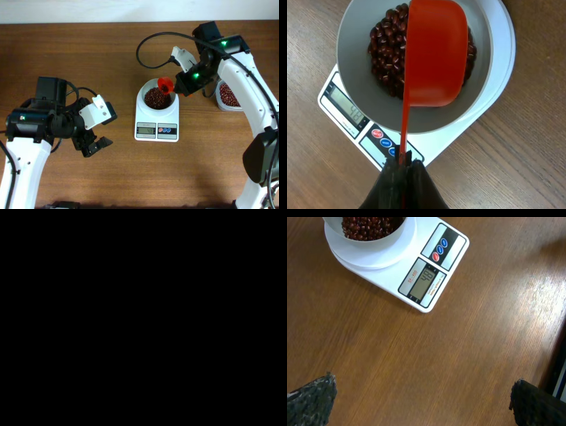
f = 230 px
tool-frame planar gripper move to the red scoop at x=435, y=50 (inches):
right 0.4, then up 1.9
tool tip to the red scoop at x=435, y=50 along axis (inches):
0.6
